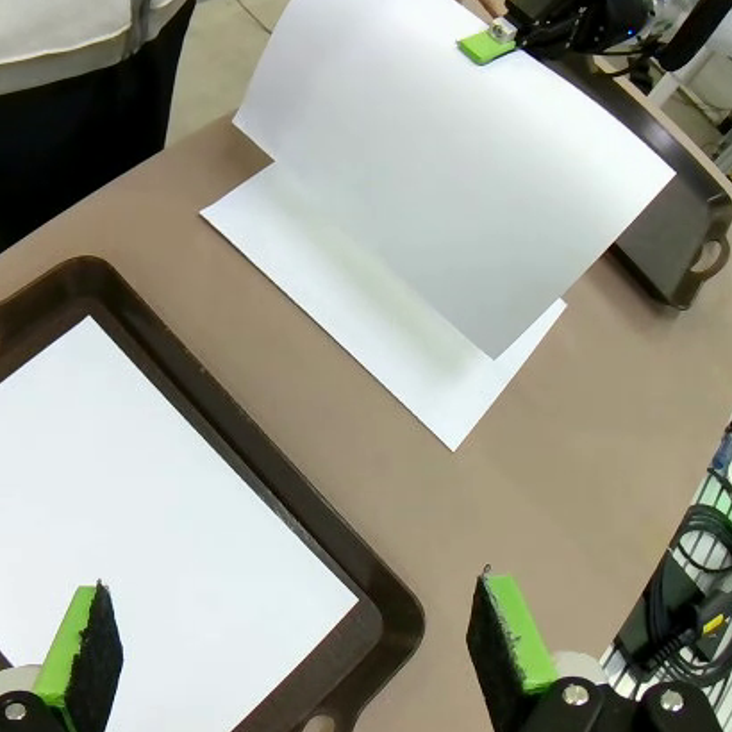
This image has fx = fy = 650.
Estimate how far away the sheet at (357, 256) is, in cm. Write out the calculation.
True size ~ 29.4 cm
Endpoints: (255, 175), (509, 378)
Size in pixels = sqrt((509 - 255)**2 + (378 - 175)**2) = 325 px
Depth = focal length * true size / size in pixels = 650 * 29.4 / 325 = 58.8 cm
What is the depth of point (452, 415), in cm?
52.4
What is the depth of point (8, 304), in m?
0.458
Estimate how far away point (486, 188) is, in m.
0.416
